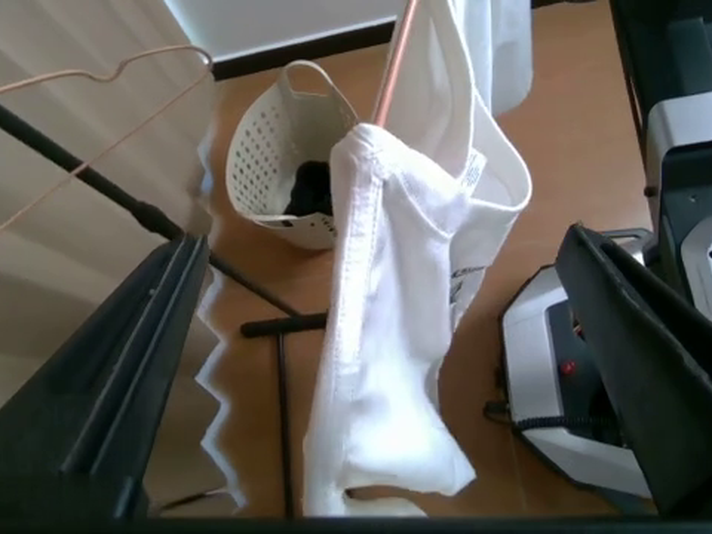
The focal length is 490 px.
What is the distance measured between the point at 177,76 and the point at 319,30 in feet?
1.653

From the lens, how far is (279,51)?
1716 mm

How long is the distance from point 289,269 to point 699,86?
3.921ft

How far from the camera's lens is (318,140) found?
1497mm

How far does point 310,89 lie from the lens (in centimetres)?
135.1

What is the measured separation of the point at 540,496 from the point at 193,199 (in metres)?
1.272

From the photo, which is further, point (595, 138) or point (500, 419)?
point (595, 138)

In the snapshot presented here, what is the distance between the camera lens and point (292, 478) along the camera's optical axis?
4.308 ft

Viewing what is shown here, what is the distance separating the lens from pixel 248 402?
4.676ft

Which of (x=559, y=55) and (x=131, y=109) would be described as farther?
(x=559, y=55)

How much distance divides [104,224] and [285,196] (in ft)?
2.069

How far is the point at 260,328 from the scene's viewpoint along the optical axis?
1452 millimetres

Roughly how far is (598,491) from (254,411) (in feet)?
2.951

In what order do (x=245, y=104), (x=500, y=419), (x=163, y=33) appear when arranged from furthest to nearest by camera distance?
(x=245, y=104)
(x=163, y=33)
(x=500, y=419)

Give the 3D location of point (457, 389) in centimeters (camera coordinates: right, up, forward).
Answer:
(27.1, -32.9, 130.3)

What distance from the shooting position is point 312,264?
59.08 inches

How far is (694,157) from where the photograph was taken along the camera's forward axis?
17.65 inches

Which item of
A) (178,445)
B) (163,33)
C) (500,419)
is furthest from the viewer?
(163,33)

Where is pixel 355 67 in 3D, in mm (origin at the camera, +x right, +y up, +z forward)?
(-4, 698, 1693)

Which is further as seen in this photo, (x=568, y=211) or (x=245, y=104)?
(x=245, y=104)

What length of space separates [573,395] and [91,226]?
1086mm

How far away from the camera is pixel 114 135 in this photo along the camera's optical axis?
1.137m

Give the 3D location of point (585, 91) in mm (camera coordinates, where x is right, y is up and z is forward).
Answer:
(689, 529, 1466)
